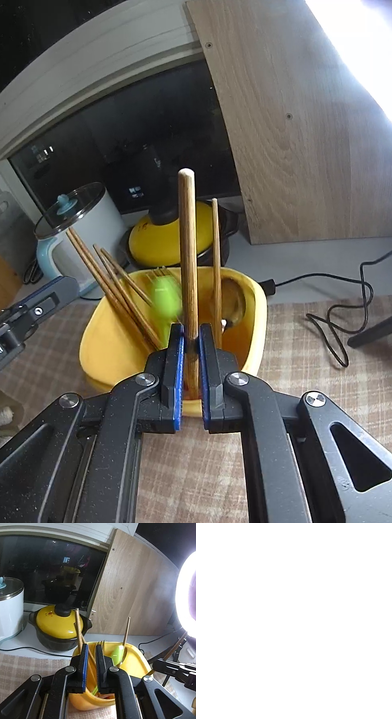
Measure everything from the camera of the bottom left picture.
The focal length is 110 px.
<question>Find the difference in distance from the camera, the spot at <166, 689> versus the yellow holder at <136, 658>. Reply in plain English.</question>
<answer>The distance from the camera to the spot at <166, 689> minus the distance to the yellow holder at <136, 658> comes out to 8.8 centimetres.</answer>
<question>Is the spot at <109, 672> farther from the camera than the spot at <171, 578>, or is it the other way around? Reply in plain English.</question>
<answer>Comparing the spot at <109, 672> with the spot at <171, 578>, the object at greater depth is the spot at <171, 578>.</answer>
<question>I'd like to know the distance between the spot at <109, 672> and the yellow holder at <136, 658>. Reply in plain English.</question>
<answer>From the spot at <109, 672> to the yellow holder at <136, 658> it is 16.8 centimetres.</answer>
<question>Give the depth of the spot at <100, 669> relative to the camera. Reply in plain English.</question>
<answer>Measured from the camera, the spot at <100, 669> is 7.9 centimetres away.</answer>
<question>Checking: how far is the spot at <24, 600> from my camera right now? Reply in plain English.</question>
<answer>Looking through the camera, the spot at <24, 600> is about 40.2 centimetres away.</answer>
<question>Tell me the distance between the spot at <148, 572> and the spot at <41, 592>. Reply in plain English.</question>
<answer>In the real scene, the spot at <148, 572> and the spot at <41, 592> are separated by 45.2 centimetres, point to point.</answer>
<question>How far does the camera sit from the spot at <41, 592>? Reply in plain English.</question>
<answer>Measured from the camera, the spot at <41, 592> is 41.0 centimetres away.</answer>
<question>Estimate the camera's range to the spot at <148, 572>. Reply in plain English.</question>
<answer>From where the picture was taken, the spot at <148, 572> is about 39.5 centimetres away.</answer>
